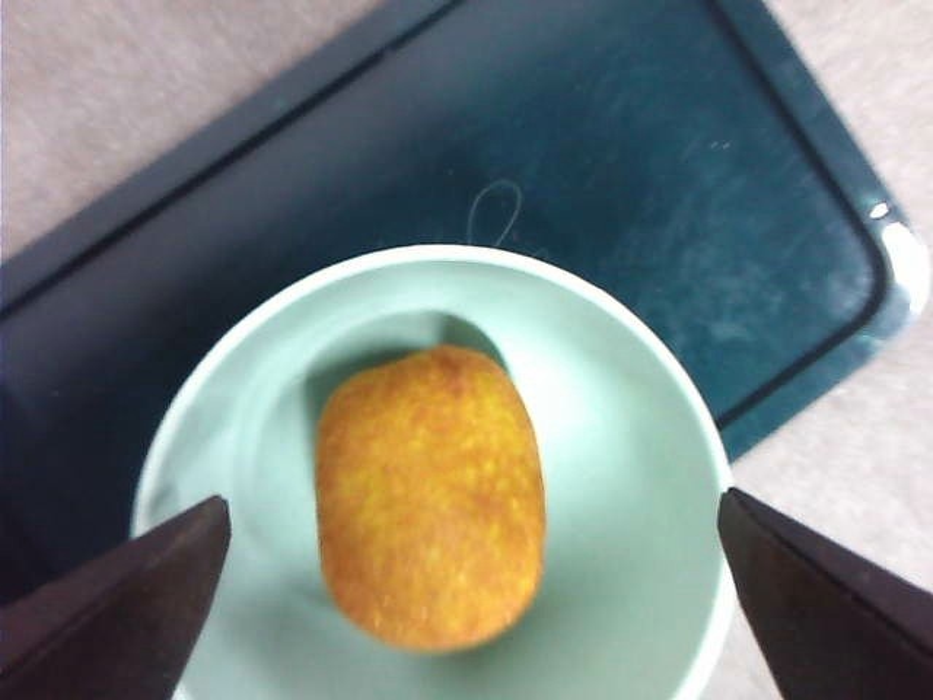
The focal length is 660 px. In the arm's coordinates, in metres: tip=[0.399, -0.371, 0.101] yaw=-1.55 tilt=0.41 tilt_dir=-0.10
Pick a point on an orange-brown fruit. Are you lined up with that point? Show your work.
Orange-brown fruit: pixel (430, 498)
Where the gripper would land: (476, 491)
Gap right in the picture ≈ -0.010 m
Gap up in the picture ≈ -0.002 m
Picture right, in the arm's axes = (cos(yaw), sin(yaw)) = (cos(-1.55), sin(-1.55)) = (0.021, -1.000)
Picture up, in the arm's axes = (-sin(yaw), cos(yaw)) = (1.000, 0.021)
Move = gap right * picture right + gap up * picture up = -0.010 * (0.021, -1.000) + (-0.002) * (1.000, 0.021) = (-0.002, 0.010) m
Goal = tip + move = (0.399, -0.371) + (-0.002, 0.010) = (0.397, -0.361) m
Distance to move = sqrt((-0.002)^2 + 0.010^2) = 0.010 m
Lined up (within 0.02 m)? 0.010 < 0.02, so yes
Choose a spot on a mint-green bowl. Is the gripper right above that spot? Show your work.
Mint-green bowl: pixel (627, 439)
Where the gripper would land: (476, 491)
Gap right in the picture ≈ 0.039 m
Gap up in the picture ≈ 0.008 m
Picture right, in the arm's axes = (cos(yaw), sin(yaw)) = (cos(-1.55), sin(-1.55)) = (0.021, -1.000)
Picture up, in the arm's axes = (-sin(yaw), cos(yaw)) = (1.000, 0.021)
Move = gap right * picture right + gap up * picture up = 0.039 * (0.021, -1.000) + 0.008 * (1.000, 0.021) = (0.009, -0.039) m
Goal = tip + move = (0.399, -0.371) + (0.009, -0.039) = (0.408, -0.410) m
Distance to move = sqrt(0.009^2 + (-0.039)^2) = 0.040 m
Lined up (within 0.02 m)? 0.040 >= 0.02, so no
